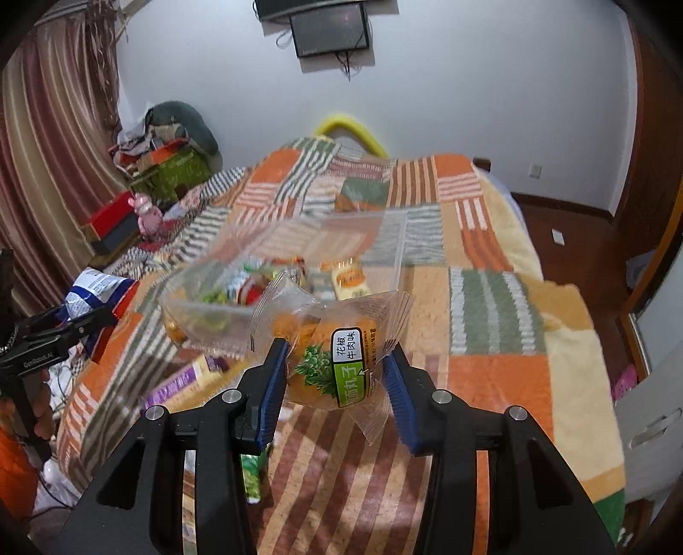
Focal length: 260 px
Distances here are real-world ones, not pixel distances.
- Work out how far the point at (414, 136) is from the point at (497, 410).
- They're about 151.7 cm apart.
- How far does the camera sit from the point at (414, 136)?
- Depth: 130.0 cm.
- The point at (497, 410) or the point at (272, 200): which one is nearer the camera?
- The point at (497, 410) is the nearer one.
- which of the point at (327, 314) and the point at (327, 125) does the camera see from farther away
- It's the point at (327, 125).
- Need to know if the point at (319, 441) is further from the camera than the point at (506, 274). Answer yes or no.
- no
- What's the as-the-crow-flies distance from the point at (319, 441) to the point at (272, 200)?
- It comes to 59.3 cm.
